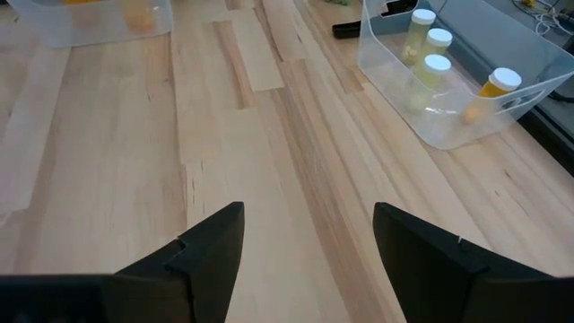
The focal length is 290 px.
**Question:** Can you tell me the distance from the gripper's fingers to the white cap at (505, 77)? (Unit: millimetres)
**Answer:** approx 291 mm

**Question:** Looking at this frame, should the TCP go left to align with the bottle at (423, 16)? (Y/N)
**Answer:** N

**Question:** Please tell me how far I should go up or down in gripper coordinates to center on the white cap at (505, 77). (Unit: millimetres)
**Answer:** It's 35 mm up in the gripper's frame.

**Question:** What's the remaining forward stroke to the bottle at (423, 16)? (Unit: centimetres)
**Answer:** 29.4 cm from the fingertips.

